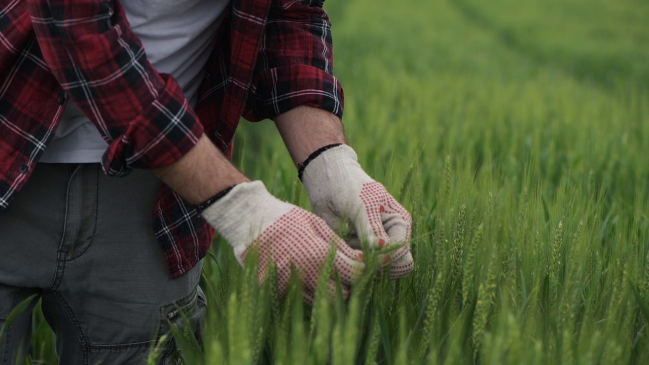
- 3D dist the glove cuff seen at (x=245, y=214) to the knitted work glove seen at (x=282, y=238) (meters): 0.05
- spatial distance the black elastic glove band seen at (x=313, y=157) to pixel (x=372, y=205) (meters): 0.12
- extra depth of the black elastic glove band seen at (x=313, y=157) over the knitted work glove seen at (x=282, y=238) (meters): 0.19
